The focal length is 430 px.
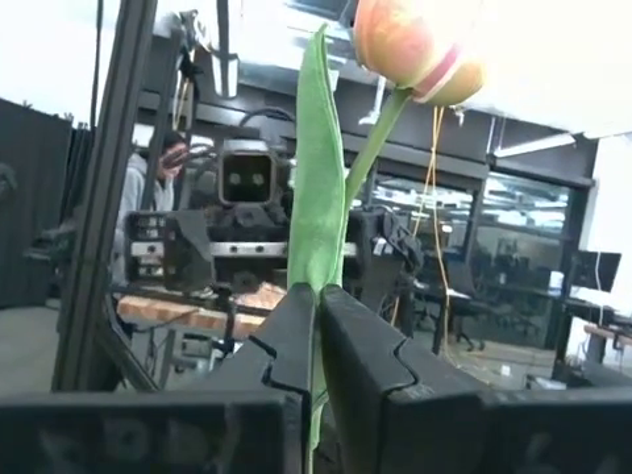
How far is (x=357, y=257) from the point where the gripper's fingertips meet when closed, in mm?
232

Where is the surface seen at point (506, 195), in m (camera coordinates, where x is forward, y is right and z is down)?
(5.259, 2.257, -0.495)

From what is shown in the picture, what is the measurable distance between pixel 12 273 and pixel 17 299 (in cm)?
24.4

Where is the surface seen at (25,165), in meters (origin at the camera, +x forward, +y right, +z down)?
(3.144, -2.255, -0.556)

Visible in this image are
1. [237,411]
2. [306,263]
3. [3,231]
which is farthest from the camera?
[3,231]

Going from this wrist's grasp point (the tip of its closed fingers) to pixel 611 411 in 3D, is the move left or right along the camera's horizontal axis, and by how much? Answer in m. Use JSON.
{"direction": "right", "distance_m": 0.021}

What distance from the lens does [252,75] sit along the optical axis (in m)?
4.29

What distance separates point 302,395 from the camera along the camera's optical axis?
0.193 ft

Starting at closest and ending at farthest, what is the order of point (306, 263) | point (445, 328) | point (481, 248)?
point (306, 263) < point (445, 328) < point (481, 248)

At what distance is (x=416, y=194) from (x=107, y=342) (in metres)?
4.87

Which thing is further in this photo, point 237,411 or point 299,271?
point 299,271

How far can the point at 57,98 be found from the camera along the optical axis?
3.30 m

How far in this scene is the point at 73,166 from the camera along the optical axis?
11.565ft

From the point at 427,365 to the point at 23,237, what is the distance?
3.95 metres

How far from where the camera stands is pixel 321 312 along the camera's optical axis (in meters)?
0.09

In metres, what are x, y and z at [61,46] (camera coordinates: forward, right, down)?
(3.298, -2.072, -1.548)

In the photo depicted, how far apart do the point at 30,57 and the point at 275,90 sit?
2189mm

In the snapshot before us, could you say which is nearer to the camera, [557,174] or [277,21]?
[277,21]

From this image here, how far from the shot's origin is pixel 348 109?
4787 mm

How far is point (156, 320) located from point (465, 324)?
4270mm

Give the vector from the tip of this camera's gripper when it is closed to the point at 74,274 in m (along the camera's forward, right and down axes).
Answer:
(0.388, -0.295, 0.028)

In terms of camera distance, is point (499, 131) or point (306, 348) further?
point (499, 131)

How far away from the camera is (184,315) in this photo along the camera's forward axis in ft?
4.81

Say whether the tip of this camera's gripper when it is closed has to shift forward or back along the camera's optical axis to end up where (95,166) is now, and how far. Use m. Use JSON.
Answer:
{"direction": "forward", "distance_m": 0.387}

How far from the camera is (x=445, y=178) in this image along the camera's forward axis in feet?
16.89

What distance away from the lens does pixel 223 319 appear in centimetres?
148.5

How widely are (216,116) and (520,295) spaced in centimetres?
398.7
